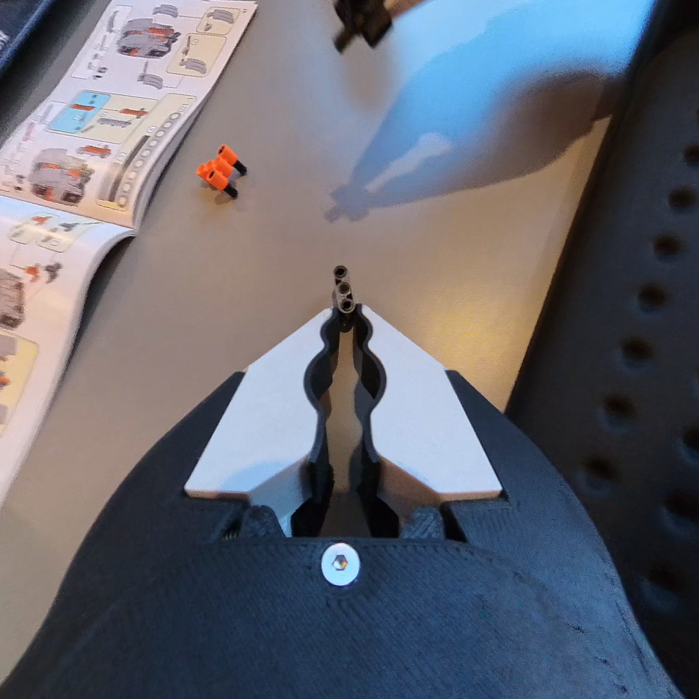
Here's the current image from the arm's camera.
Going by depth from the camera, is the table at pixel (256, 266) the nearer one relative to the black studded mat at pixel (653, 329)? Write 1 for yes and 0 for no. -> 0
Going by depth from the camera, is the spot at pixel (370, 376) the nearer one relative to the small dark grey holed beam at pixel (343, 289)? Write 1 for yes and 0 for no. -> 1
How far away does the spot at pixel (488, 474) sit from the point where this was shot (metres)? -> Roughly 0.068 m from the viewpoint.
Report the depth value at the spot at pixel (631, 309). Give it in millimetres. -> 116 mm, roughly.
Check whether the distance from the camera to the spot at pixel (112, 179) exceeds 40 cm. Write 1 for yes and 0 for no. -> 0
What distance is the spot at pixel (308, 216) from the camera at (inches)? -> Looks like 6.8 in.
